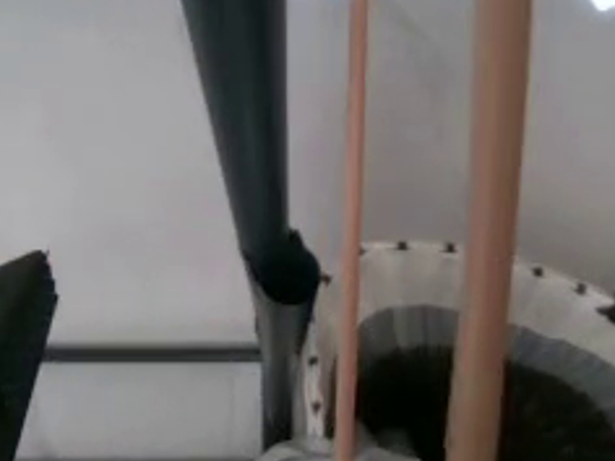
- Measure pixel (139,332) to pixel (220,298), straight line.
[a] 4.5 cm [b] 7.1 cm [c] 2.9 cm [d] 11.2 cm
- d
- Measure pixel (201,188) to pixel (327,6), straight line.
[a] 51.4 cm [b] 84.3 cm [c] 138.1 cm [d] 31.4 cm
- d
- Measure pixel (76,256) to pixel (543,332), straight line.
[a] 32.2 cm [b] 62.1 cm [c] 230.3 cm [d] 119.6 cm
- b
